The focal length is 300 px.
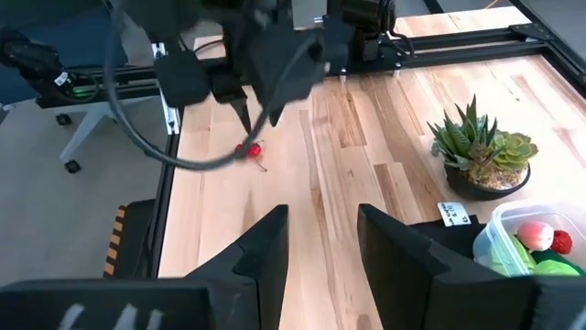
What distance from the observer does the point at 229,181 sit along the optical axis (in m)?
0.459

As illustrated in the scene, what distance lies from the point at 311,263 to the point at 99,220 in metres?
1.356

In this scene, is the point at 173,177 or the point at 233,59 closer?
the point at 233,59

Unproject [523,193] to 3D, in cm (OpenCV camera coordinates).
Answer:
(32.6, 4.2, 42.7)

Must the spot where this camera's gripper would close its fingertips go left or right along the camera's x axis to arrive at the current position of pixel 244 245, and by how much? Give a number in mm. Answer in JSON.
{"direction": "left", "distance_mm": 24}

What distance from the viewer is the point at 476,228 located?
391 millimetres

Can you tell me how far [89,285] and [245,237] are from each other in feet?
0.146

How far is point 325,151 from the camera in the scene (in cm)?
48.6

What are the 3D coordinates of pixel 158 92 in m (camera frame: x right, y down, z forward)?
(-0.273, -0.142, 0.575)

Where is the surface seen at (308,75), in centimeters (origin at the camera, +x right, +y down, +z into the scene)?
(0.7, -7.0, 23.1)

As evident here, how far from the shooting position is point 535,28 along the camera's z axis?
62.8 centimetres

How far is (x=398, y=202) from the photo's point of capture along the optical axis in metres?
0.428

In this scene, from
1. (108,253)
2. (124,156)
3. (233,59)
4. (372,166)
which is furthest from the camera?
(124,156)

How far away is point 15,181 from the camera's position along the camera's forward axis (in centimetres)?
150.0

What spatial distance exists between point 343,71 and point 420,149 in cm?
21.1

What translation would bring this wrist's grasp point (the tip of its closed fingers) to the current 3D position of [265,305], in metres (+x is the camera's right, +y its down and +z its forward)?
(-0.018, 0.013, -0.042)

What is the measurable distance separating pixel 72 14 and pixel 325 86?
4.689 ft

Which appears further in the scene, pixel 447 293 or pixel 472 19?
pixel 472 19

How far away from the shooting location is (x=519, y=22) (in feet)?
2.192

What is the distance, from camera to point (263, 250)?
6.9 centimetres

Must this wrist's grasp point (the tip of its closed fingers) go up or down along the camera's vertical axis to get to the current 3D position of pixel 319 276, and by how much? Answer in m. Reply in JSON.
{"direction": "down", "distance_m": 0.121}

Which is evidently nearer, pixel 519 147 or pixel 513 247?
pixel 513 247

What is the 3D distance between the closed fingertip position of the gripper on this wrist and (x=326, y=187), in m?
0.339

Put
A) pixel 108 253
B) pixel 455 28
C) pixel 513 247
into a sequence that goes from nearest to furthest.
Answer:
pixel 513 247, pixel 455 28, pixel 108 253

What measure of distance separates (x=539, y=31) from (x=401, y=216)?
0.547m

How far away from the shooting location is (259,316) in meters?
0.061

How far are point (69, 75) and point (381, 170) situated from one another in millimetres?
616
